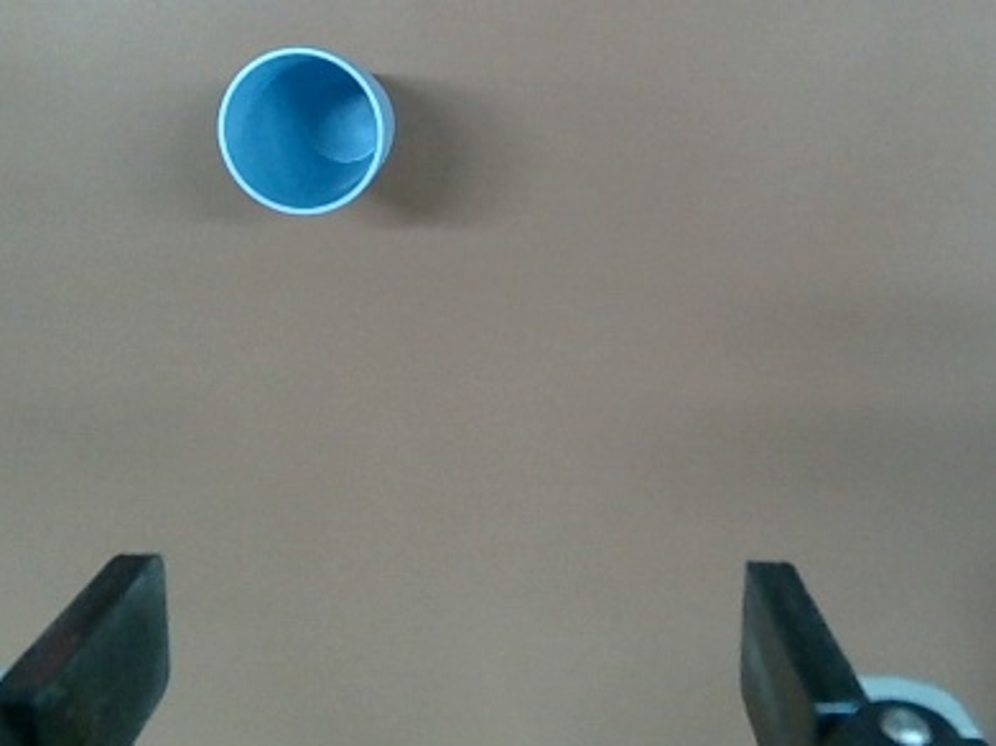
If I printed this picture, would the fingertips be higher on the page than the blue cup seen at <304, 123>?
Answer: no
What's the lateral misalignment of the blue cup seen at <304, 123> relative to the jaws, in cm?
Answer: left: 11.3 centimetres
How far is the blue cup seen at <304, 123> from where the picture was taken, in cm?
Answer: 56.1 centimetres
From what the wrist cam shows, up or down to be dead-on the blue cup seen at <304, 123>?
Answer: up
